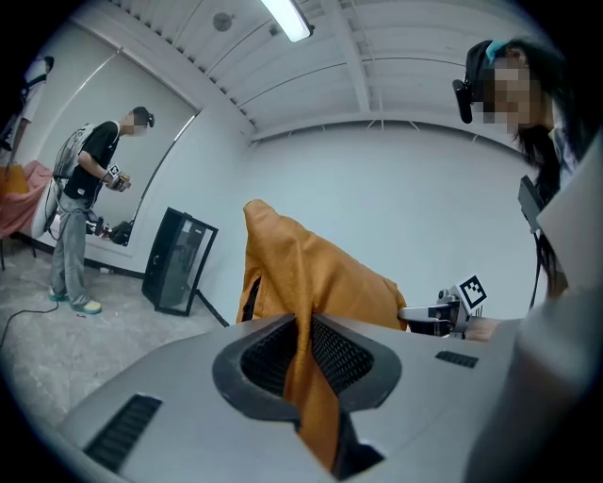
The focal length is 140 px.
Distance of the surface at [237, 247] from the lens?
5.4ft

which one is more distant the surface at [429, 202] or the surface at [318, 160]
The surface at [318, 160]

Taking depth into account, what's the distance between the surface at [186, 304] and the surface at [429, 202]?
8.2ft

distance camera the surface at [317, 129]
5.4ft

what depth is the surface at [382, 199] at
3.5ft

